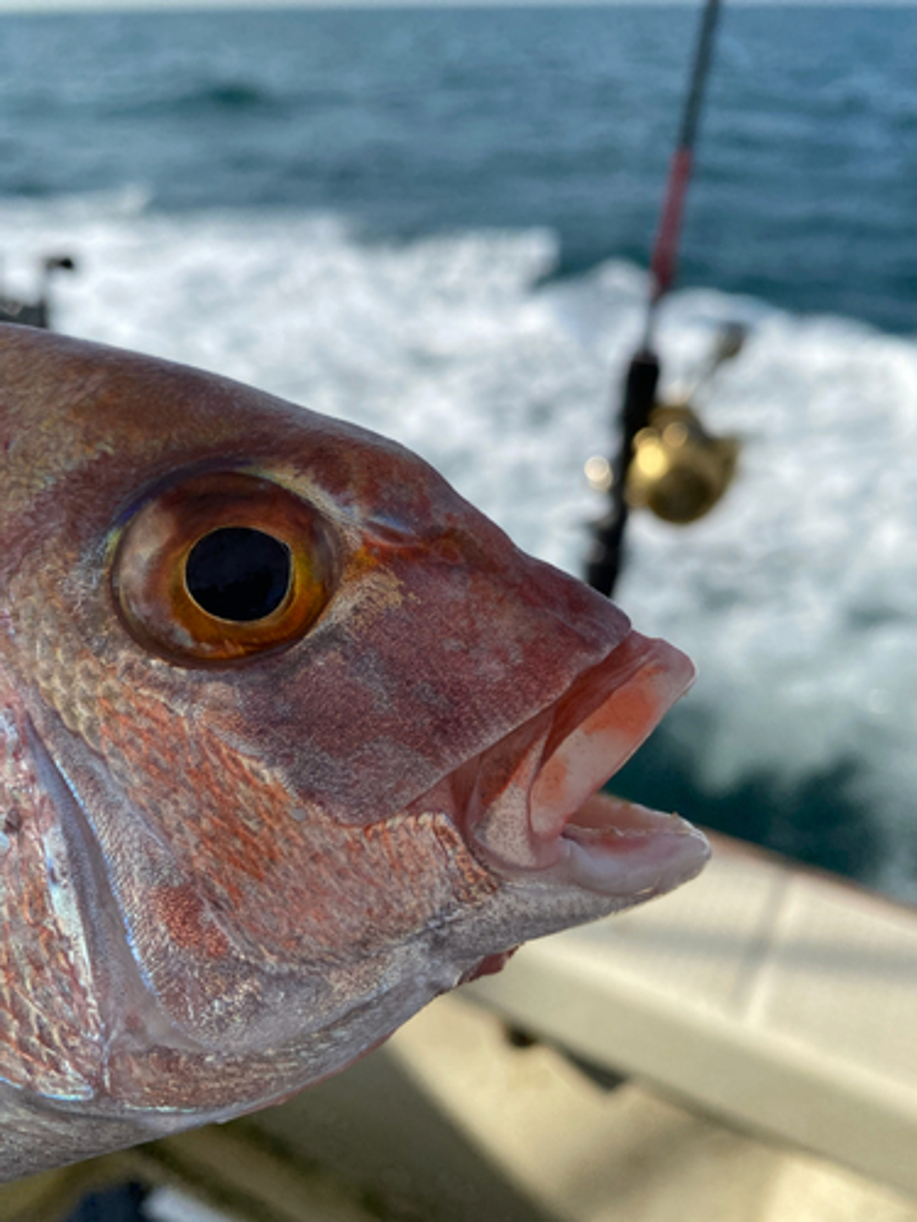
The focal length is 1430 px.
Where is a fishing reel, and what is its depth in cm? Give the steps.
Position in the image: (683, 450)
Edge pixels: (659, 516), (729, 323)
Span in the image = sqrt((729 - 659)**2 + (516 - 323)**2) = 205 px
Real span ~ 13.0 cm
Depth = focal length * real span / span in the image = 1430 * 13.0 / 205 = 90.7 cm
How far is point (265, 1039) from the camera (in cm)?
31.5
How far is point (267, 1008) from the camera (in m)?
0.31
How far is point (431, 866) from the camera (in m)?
0.31
